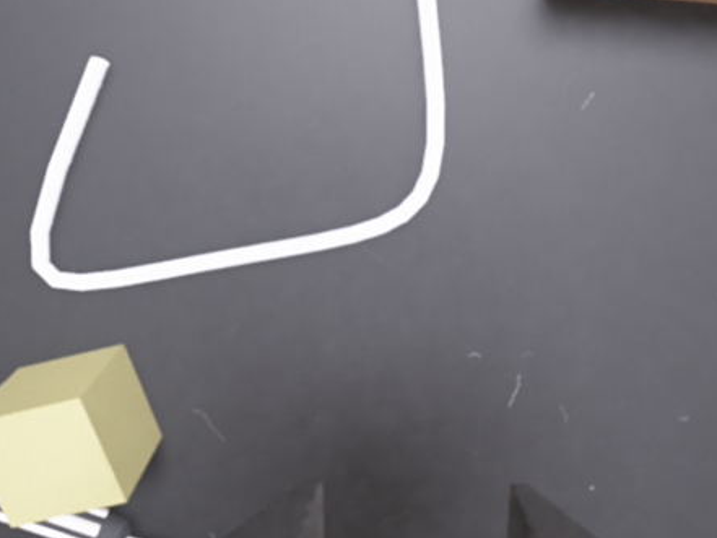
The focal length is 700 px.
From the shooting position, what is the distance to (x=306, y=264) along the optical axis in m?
0.226

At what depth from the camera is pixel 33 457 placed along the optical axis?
8.32 inches

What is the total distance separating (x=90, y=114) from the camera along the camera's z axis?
0.213 meters

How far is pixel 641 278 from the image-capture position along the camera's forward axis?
0.730 feet

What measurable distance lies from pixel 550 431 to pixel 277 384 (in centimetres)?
9.6

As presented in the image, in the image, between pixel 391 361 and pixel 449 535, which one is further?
pixel 449 535

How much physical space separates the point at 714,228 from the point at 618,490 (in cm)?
10.1

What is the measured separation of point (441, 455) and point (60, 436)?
122 mm

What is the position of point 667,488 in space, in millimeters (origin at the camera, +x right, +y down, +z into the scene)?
(112, 80, 250)

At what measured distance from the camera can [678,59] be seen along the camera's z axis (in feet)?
0.653

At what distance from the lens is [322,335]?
0.234m

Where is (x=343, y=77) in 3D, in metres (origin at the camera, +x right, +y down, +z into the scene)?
(-0.004, -0.056, 0.206)

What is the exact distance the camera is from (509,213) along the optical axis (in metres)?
0.217

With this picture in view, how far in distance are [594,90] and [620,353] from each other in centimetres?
8.8

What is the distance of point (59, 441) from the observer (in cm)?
20.9
